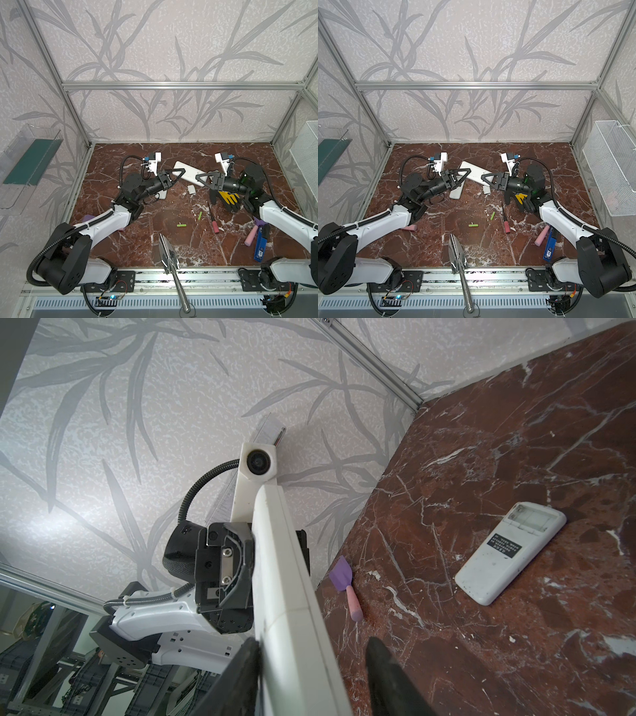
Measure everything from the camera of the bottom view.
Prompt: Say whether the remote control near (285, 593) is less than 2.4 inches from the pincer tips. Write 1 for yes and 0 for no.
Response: 1

